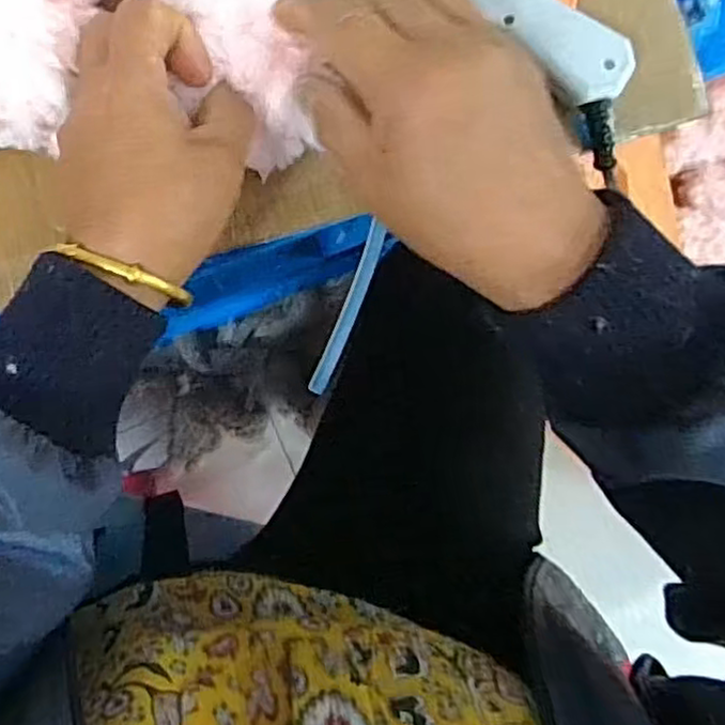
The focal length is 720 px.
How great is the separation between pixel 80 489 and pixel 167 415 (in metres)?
0.600

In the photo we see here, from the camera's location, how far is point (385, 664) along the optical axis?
12.17 inches

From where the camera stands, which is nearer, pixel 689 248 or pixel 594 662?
pixel 594 662

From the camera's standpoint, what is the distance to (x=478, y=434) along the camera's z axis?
536mm

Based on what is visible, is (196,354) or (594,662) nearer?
(594,662)

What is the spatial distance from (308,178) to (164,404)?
1.776ft

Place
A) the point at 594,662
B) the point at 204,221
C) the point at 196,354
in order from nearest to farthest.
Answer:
the point at 204,221
the point at 594,662
the point at 196,354

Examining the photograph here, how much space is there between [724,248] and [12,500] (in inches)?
31.59

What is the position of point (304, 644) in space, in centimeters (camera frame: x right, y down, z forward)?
(-2.8, 11.0, 31.4)

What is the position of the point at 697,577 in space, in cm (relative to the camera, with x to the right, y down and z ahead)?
(12.6, 8.0, 33.7)

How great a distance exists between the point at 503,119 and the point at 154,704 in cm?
24.4

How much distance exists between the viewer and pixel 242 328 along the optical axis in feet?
2.753

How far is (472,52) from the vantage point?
25.3 centimetres

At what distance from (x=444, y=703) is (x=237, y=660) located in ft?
0.265

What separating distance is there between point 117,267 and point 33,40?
10.9 centimetres

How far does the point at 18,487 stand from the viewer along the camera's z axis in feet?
0.758

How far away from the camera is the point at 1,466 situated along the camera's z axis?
22.7cm

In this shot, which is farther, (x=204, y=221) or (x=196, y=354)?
(x=196, y=354)

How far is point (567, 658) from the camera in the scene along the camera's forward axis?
1.100 feet

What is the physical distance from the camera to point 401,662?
31.1cm

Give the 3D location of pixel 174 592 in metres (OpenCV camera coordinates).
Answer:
(-0.097, 0.112, 0.368)

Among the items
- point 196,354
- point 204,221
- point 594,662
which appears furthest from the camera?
point 196,354

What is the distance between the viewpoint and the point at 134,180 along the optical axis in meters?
0.260
